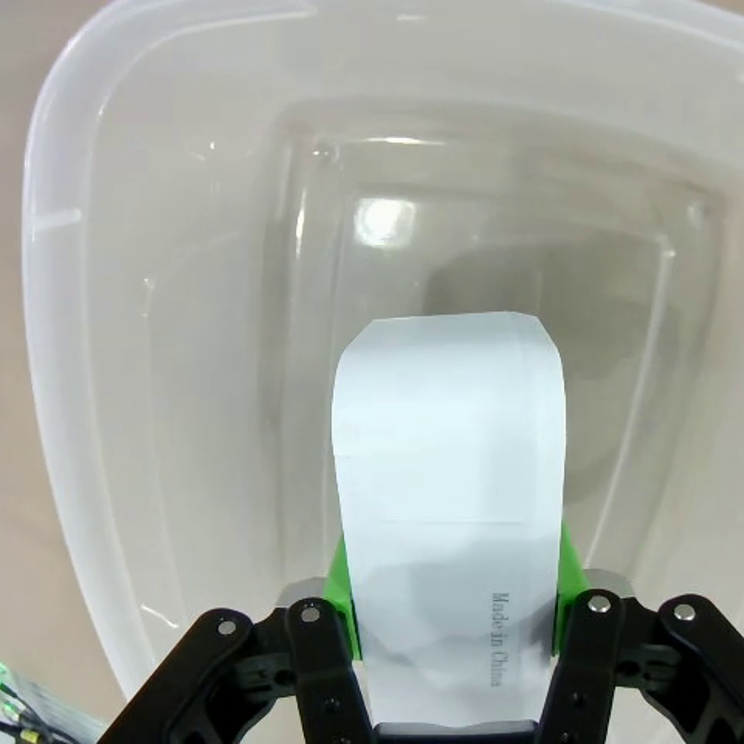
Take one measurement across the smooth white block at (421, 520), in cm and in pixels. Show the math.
Real size ≈ 4.2 cm
Endpoints: (343, 520), (560, 520)
Size in pixels = 560 − 343 = 217 px
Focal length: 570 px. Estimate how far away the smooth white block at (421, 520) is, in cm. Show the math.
Distance = focal length × real size ÷ size in pixels = 570 × 4.2 ÷ 217 = 11.0 cm
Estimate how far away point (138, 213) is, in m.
0.201
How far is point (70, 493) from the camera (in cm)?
12.7
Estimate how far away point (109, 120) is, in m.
0.100
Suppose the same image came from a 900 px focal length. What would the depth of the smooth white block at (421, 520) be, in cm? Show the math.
Distance = focal length × real size ÷ size in pixels = 900 × 4.2 ÷ 217 = 17.4 cm
